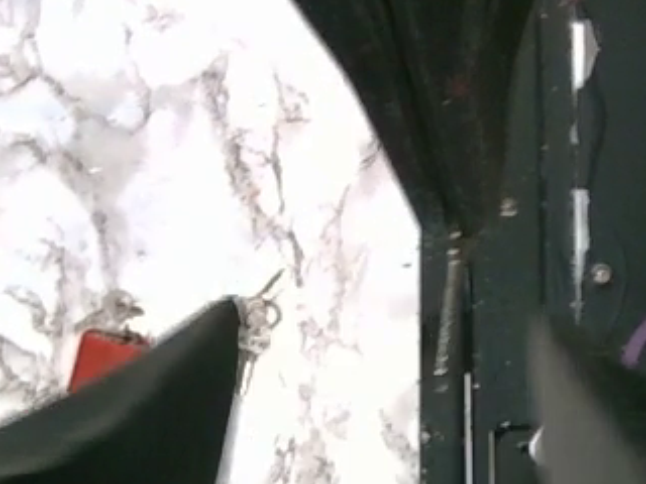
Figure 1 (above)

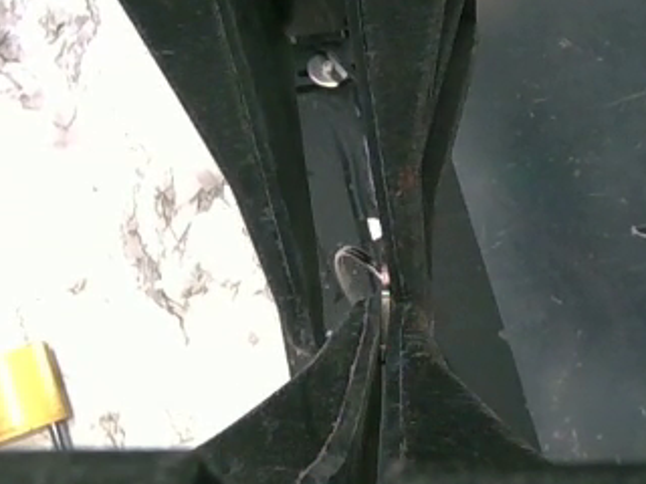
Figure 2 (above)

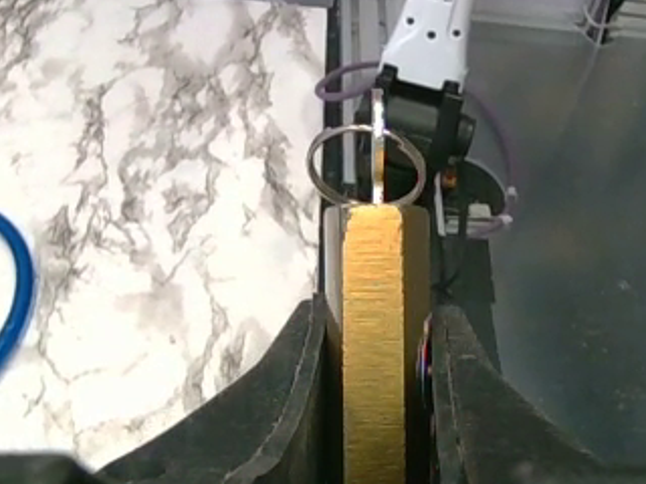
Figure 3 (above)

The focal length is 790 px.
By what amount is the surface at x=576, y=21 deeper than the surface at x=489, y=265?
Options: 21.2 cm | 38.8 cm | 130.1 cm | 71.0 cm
21.2 cm
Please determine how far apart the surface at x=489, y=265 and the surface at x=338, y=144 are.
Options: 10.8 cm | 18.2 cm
18.2 cm
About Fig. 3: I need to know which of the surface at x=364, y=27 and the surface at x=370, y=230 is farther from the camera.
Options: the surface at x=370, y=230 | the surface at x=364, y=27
the surface at x=364, y=27
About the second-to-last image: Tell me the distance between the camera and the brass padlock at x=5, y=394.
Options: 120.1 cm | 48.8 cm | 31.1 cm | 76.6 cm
48.8 cm
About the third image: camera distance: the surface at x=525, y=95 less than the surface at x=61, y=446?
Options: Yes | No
No
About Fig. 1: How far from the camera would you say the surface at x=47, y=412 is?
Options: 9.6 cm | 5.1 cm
9.6 cm
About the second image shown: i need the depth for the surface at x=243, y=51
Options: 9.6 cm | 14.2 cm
14.2 cm
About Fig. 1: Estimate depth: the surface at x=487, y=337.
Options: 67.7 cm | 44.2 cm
44.2 cm
